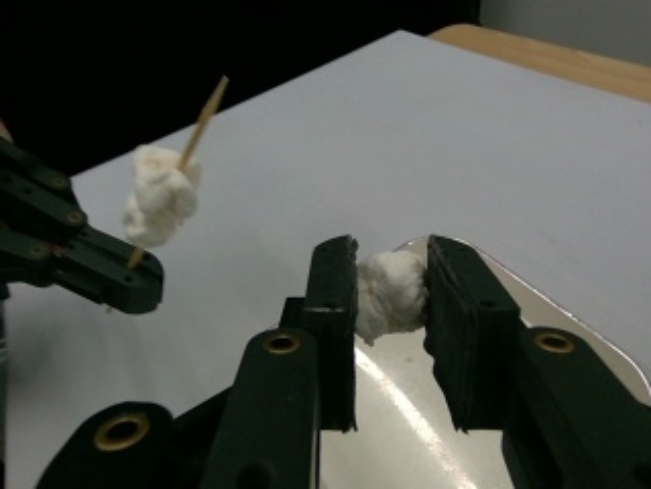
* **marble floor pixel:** No marble floor visible.
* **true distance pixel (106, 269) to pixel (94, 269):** 0.4 cm.
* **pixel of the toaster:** No toaster in view.
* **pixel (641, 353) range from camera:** 20.2 cm.
